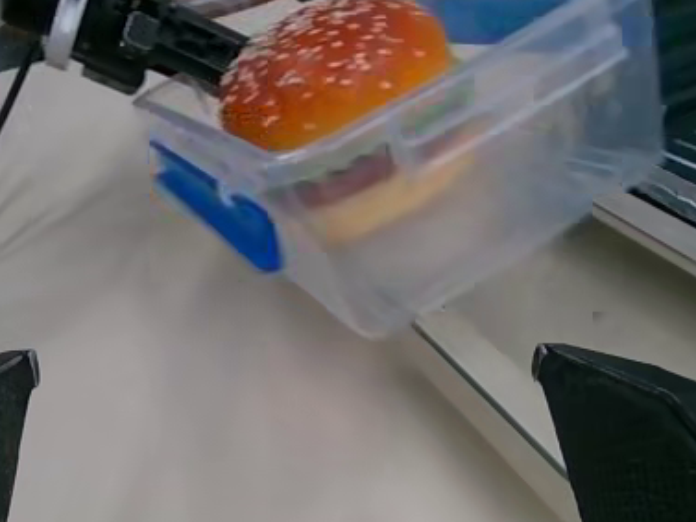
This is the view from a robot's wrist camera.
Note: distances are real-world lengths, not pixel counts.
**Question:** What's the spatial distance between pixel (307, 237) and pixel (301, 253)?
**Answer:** 1.3 cm

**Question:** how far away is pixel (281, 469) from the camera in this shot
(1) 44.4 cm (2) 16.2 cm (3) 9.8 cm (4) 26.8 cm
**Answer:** (4)

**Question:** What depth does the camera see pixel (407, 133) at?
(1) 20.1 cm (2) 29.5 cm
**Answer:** (1)

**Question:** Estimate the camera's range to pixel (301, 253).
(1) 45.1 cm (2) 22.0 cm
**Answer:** (2)

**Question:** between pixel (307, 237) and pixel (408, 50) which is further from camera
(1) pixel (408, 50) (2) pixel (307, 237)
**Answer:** (1)

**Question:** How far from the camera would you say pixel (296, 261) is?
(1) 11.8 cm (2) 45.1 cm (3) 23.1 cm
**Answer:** (3)

